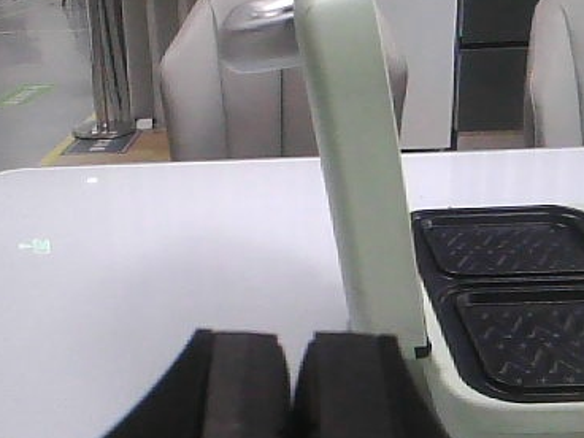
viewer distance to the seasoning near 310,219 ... can't see any seasoning
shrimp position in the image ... not in the image
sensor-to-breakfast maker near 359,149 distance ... 31.3cm
